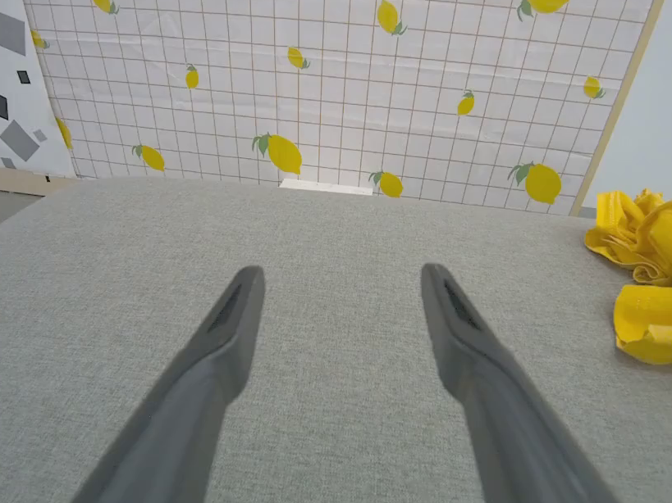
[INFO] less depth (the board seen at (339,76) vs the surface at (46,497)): the surface at (46,497)
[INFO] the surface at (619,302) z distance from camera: 26 centimetres
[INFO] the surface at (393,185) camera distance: 93 centimetres
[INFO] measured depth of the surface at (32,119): 94 centimetres
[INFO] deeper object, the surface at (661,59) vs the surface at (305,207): the surface at (661,59)
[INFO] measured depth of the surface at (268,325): 25 centimetres
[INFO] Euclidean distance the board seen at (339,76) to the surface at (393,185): 27 centimetres
